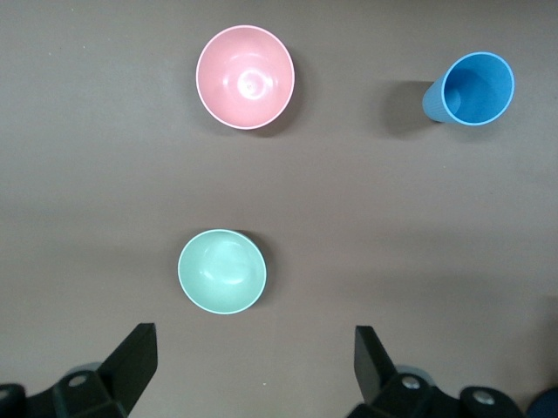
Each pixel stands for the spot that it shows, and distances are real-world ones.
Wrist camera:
Point [436, 188] and point [37, 178]: distance? Round it.
Around 25 inches, point to point.
How far off is point [296, 379] from whoever took this picture? Round it.
Estimated at 23 inches.
distance camera point [146, 50]
Round it.
20 inches or so.
